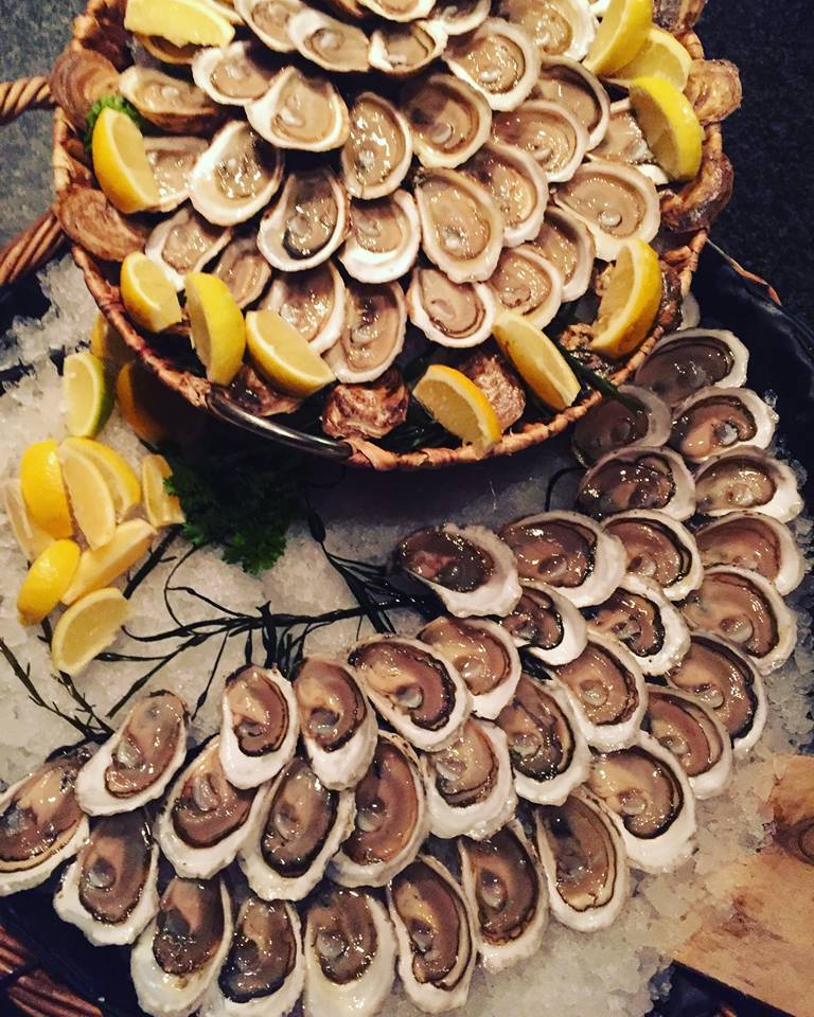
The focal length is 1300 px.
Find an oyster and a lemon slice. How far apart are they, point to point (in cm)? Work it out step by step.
Oyster: at (384, 818), depth ≈ 72.0 cm
Lemon slice: at (629, 301), depth ≈ 70.7 cm
Difference across the image ≈ 31.5 cm
Depth difference = 72.0 − 70.7 = 1.3 cm
Straight-line distance = √(difference across the image² + depth difference²) = √(31.5² + 1.3²) = 31.5 cm
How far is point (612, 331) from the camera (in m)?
0.711
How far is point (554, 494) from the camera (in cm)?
82.9
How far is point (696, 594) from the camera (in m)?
0.807
